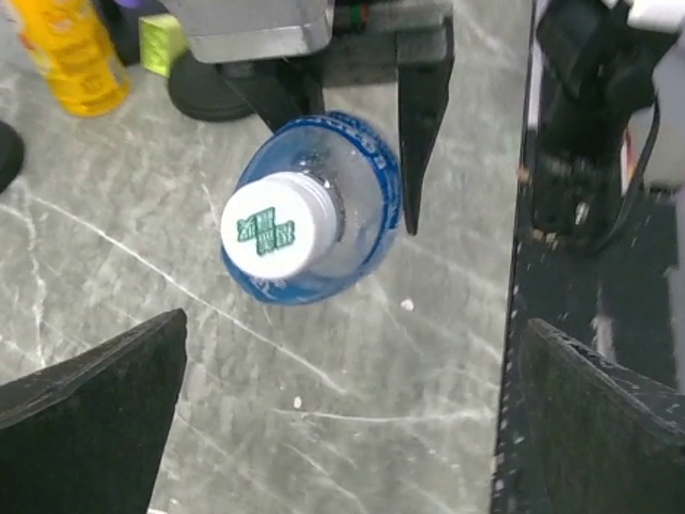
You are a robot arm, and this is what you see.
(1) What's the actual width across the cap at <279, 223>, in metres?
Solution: 0.035 metres
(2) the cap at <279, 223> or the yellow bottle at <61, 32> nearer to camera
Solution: the cap
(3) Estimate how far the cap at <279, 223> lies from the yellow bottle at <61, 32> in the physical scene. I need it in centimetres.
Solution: 41.9 centimetres
